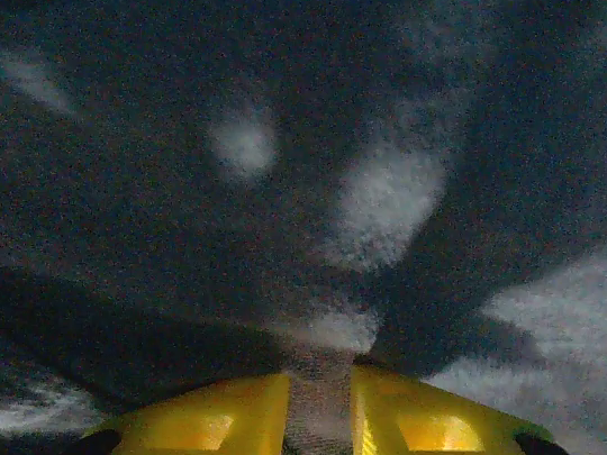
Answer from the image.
Prompt: Estimate how far from the lens the black cloth @ [288, 125] is.
(A) 0.063 m (B) 0.124 m (C) 0.245 m
Response: (A) 0.063 m

Prompt: Looking at this photo, what's the depth of the spot at pixel [159, 266]?
(A) 0.151 m (B) 0.313 m (C) 0.073 m
Response: (C) 0.073 m

Prompt: Given 0.2 m, is the spot at pixel [52, 424] nearer the camera than that?
(A) Yes (B) No
Response: (A) Yes

Prompt: Quick check: how far is the spot at pixel [454, 235] from the spot at pixel [159, 266]?
(A) 0.013 m (B) 0.025 m (C) 0.051 m (D) 0.006 m
Response: (C) 0.051 m

Prompt: Would the spot at pixel [498, 284] be more than 0.06 m from the camera in this shot?
(A) Yes (B) No
Response: (A) Yes

Prompt: Give me the depth of the spot at pixel [454, 235].
(A) 0.051 m (B) 0.075 m
Response: (B) 0.075 m

